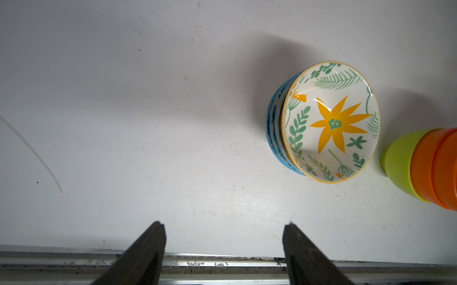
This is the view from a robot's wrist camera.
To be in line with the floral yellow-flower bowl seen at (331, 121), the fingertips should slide 0.142 m to the right.
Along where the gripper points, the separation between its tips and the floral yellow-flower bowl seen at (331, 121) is 0.140 m.
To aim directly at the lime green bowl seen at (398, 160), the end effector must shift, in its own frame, down.
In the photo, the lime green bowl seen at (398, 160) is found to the right of the gripper.
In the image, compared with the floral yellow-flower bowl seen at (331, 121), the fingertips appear lower.
